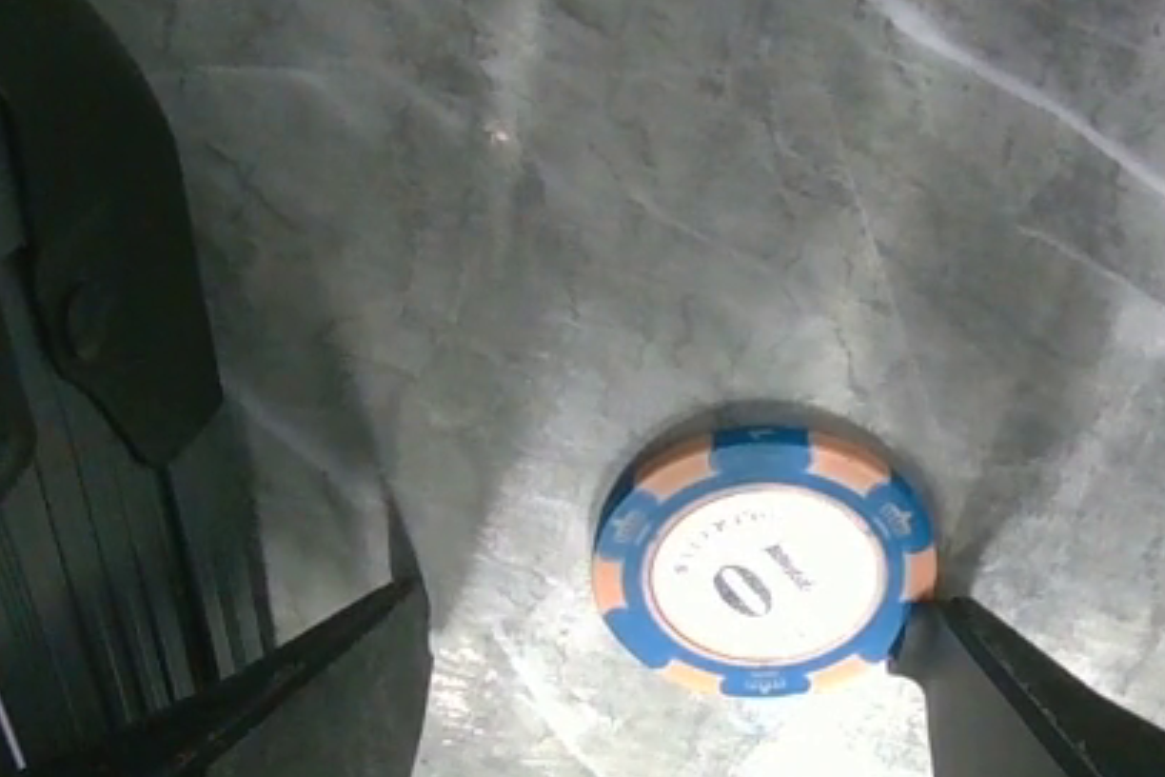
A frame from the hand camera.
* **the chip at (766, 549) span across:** 0.039 metres
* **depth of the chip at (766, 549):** 0.141 metres
